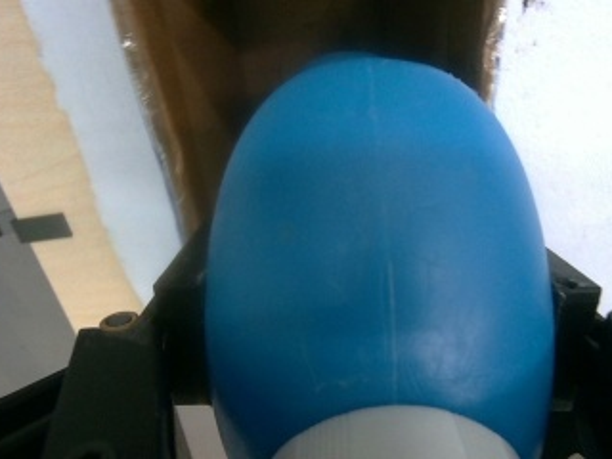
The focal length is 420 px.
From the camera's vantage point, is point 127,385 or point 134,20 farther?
point 134,20

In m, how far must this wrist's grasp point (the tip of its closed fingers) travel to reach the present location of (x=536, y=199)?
0.246

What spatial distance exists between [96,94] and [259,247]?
269mm

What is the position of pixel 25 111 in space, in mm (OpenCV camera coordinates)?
(-200, -84, 299)

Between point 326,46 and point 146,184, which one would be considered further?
point 146,184

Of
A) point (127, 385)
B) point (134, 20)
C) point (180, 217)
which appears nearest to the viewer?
point (127, 385)

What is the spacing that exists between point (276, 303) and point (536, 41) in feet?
0.897

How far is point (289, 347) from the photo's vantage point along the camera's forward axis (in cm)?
6.4

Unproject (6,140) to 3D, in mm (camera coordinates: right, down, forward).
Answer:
(-221, -66, 310)

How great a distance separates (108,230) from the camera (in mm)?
329

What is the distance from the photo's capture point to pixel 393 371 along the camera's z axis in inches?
2.37

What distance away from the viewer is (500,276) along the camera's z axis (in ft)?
0.219

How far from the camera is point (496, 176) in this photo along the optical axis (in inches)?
2.87

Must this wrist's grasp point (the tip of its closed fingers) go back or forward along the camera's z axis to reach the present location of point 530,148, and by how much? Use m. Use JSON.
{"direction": "forward", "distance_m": 0.171}

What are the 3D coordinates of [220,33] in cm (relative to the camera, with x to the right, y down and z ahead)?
(-4.4, -10.1, 21.4)

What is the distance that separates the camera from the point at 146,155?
0.299 meters

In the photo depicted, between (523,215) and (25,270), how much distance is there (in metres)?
1.299

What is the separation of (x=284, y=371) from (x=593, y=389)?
0.186ft

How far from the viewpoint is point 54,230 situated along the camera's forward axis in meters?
0.341

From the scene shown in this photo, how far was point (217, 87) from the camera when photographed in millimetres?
188

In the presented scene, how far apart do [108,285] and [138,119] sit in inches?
6.11

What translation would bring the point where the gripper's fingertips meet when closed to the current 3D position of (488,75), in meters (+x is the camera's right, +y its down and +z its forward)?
(0.039, -0.051, 0.001)

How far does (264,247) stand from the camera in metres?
0.070

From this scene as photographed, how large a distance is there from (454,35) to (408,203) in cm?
8.8

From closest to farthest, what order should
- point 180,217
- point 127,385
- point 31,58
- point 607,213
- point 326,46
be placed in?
point 127,385 < point 180,217 < point 326,46 < point 31,58 < point 607,213

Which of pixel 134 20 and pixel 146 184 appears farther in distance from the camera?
pixel 146 184

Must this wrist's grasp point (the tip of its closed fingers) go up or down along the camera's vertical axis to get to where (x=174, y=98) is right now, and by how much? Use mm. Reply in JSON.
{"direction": "up", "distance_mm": 49}
